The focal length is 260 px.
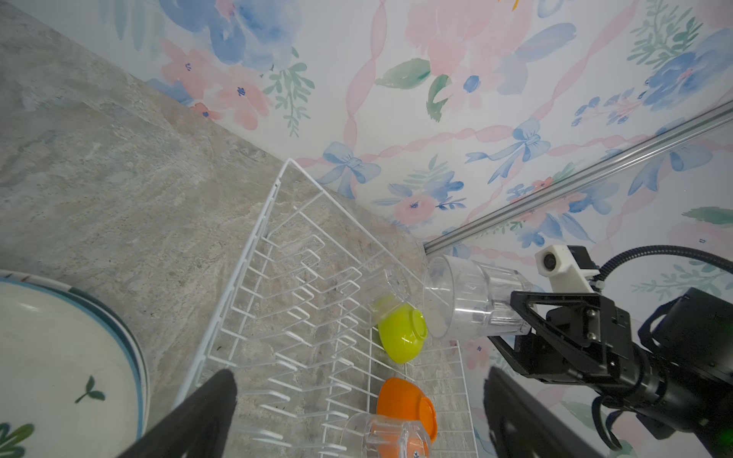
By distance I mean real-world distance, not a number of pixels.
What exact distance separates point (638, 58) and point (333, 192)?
605mm

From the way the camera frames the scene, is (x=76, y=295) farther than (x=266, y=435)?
No

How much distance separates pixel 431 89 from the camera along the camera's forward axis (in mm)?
442

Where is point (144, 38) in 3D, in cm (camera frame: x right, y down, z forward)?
(-26.5, -22.6, 31.5)

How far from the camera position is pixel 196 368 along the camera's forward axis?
170 mm

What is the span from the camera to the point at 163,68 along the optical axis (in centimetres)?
34.4

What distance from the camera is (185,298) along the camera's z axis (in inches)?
10.95

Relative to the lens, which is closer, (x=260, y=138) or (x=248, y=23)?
(x=248, y=23)

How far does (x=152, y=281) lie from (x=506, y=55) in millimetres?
568

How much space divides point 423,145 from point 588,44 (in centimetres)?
29.4

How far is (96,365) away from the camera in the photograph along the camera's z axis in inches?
7.58

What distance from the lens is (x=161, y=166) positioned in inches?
12.27

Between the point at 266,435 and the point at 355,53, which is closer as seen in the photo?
the point at 266,435

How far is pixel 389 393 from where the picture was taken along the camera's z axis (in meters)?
0.406

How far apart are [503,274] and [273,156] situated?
411mm

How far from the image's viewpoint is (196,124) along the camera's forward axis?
37.3 centimetres

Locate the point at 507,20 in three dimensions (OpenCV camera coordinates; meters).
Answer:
(0.212, -0.291, 0.370)

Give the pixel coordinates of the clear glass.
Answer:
(468, 305)
